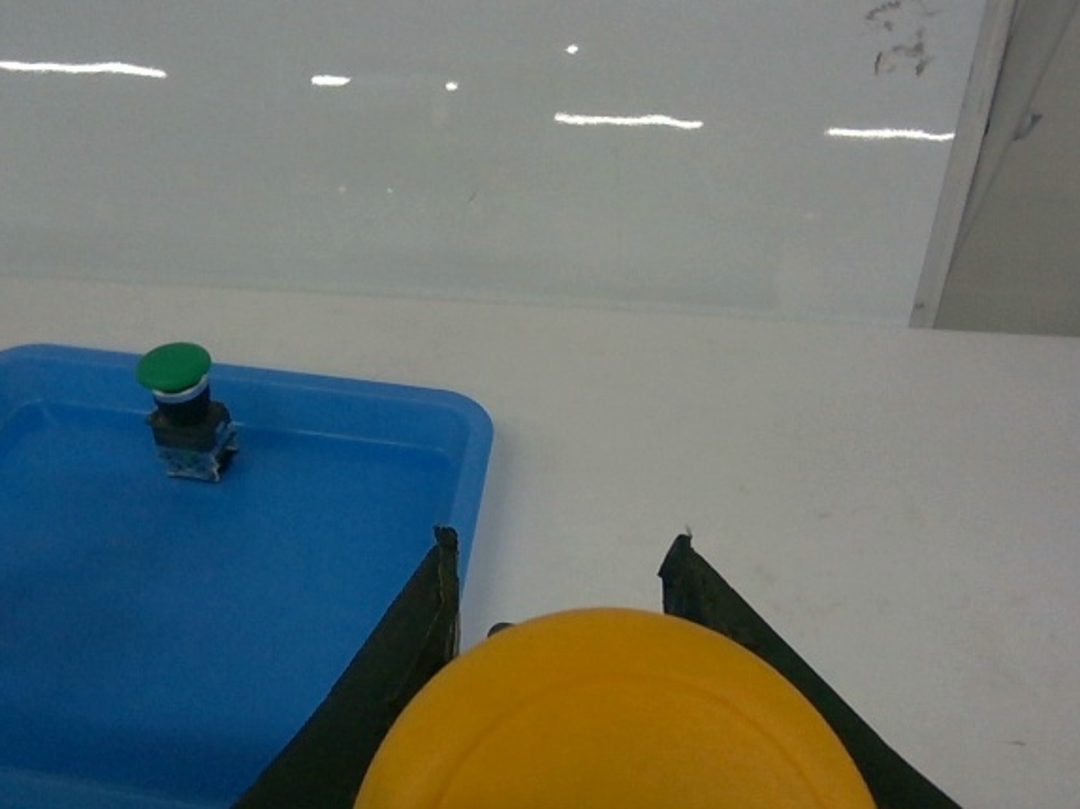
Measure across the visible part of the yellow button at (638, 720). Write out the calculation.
Physical size ~ 3.9 cm
Edge pixels: (396, 720), (825, 720)
Apparent size = 825 - 396 = 429 px
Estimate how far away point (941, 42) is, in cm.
53.0
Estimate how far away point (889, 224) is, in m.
0.579
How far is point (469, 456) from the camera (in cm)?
41.7
